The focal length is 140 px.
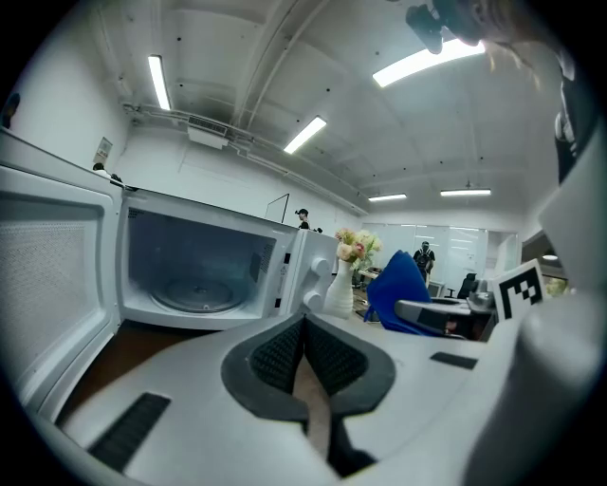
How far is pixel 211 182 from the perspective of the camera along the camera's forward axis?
3036 millimetres

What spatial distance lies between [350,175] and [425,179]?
242.0 cm

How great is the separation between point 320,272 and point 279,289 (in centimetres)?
9.6

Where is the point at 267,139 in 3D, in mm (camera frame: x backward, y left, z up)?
(-3353, 939, 2828)

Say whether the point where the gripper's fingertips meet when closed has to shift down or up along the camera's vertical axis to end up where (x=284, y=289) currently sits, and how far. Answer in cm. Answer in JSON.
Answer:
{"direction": "down", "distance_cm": 5.0}

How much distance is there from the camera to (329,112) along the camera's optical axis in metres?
2.306

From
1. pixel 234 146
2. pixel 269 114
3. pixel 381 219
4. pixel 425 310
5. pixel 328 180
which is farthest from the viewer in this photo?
pixel 381 219

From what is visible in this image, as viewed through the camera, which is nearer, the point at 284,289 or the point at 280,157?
the point at 284,289

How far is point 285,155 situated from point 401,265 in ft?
13.552

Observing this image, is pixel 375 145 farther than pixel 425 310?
Yes

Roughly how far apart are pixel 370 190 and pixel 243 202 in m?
4.494

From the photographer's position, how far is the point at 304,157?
156.89 inches

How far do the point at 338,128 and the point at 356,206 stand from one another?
286.0 centimetres

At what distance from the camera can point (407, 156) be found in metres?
2.839

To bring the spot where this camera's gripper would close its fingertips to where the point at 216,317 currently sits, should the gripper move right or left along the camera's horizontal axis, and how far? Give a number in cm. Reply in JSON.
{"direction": "left", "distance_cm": 17.7}

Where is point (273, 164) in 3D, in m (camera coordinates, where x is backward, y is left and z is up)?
(-3.394, 0.742, 2.012)

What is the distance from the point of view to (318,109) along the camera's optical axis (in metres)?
2.284

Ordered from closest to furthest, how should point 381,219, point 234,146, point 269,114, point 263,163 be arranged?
point 269,114, point 234,146, point 263,163, point 381,219

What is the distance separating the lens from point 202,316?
224 millimetres

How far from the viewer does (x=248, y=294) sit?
37.0 cm

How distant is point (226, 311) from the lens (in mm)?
269

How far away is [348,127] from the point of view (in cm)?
260.5

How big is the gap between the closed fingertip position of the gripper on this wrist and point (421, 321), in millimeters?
151

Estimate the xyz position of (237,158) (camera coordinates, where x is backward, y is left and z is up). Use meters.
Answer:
(-3.309, 1.728, 2.229)

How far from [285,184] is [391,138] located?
3.040 m

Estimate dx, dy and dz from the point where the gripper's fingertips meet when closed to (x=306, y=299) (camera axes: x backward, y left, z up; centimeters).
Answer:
(-18.0, -0.2, -6.8)

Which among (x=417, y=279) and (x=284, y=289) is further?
(x=284, y=289)
